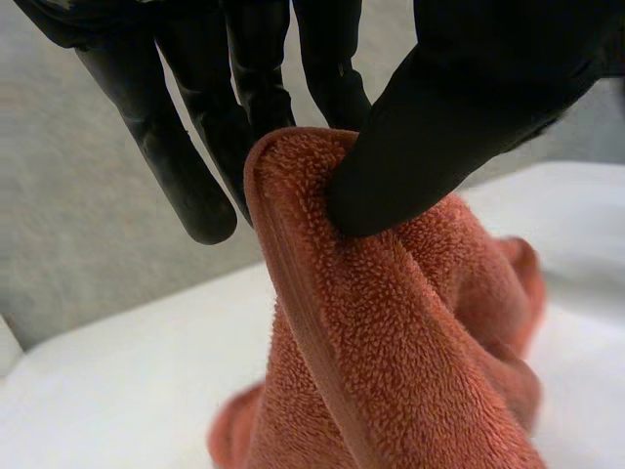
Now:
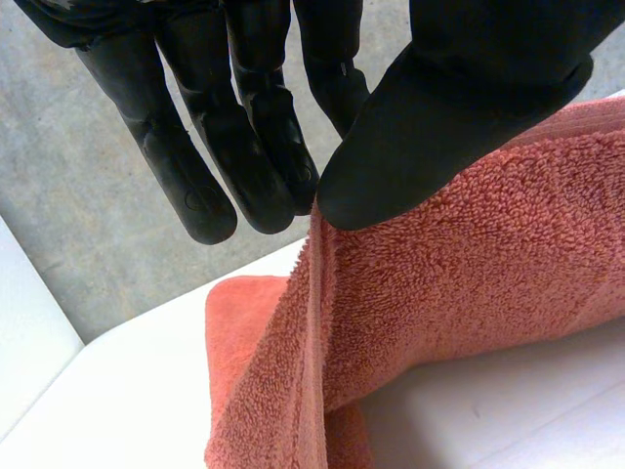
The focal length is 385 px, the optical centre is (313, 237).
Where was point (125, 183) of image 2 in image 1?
[77, 211]
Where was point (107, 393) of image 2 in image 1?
[47, 412]
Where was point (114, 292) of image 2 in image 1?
[57, 306]
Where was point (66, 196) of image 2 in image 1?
[18, 219]
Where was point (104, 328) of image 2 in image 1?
[45, 336]
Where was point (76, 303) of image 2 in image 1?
[19, 313]
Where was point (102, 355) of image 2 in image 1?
[41, 367]
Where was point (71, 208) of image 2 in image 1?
[22, 229]
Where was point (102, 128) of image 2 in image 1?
[58, 161]
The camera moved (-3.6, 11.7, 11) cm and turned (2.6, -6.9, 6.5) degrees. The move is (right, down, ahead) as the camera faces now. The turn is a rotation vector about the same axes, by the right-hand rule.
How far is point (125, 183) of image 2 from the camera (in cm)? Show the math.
Same point in image 1: (77, 211)
Lens distortion: small
Without the rotation = (77, 211) rotated by (-2.6, 6.9, -6.5) degrees = (136, 252)
Shift in y = 252 - 183 = 69 px
Pixels from centre = 252 - 237 = 15 px
Depth = (focal length * move down - pixels from centre * move ahead) / shift = (385 * 11.7 - 15 * 11) / 69 = (4504.5 - 165) / 69 = 4339.5 / 69 = 62.9 cm
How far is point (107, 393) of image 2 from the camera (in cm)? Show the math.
Same point in image 1: (47, 412)
Lens distortion: small
Without the rotation = (47, 412) rotated by (-2.6, 6.9, -6.5) degrees = (126, 446)
Shift in y = 446 - 393 = 53 px
Pixels from centre = 446 - 237 = 209 px
Depth = (focal length * move down - pixels from centre * move ahead) / shift = (385 * 11.7 - 209 * 11) / 53 = (4504.5 - 2299) / 53 = 2205.5 / 53 = 41.6 cm
